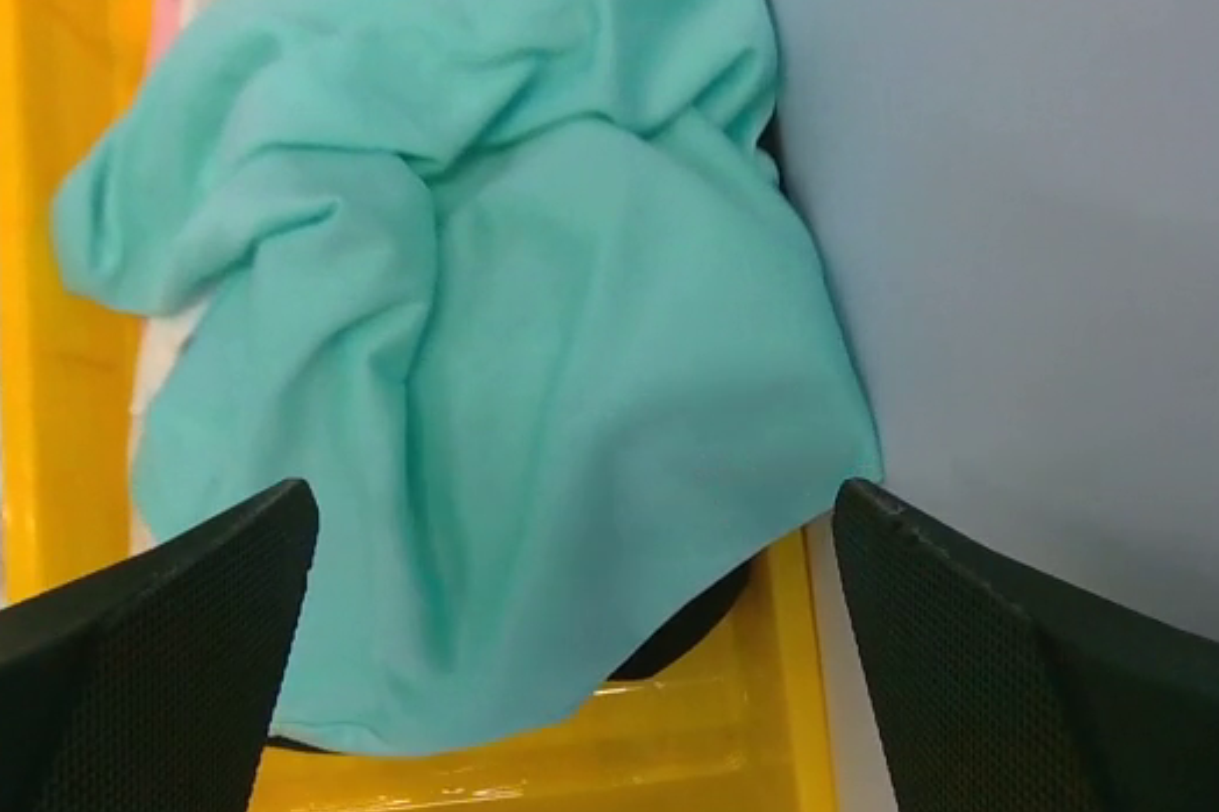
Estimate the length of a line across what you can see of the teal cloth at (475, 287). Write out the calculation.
Actual size ≈ 18.0 cm
Opposite edges: (163, 388), (779, 190)
Size in pixels = √((779 - 163)² + (388 - 190)²) = 647 px
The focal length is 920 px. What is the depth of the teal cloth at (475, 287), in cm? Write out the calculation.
Distance from the camera = focal length · actual size / size in pixels = 920 · 18.0 / 647 = 25.6 cm
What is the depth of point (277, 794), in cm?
32.7
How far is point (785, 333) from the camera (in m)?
0.228
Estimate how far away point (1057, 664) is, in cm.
8.0
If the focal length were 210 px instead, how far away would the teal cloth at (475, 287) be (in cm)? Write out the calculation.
Distance from the camera = focal length · actual size / size in pixels = 210 · 18.0 / 647 = 5.8 cm
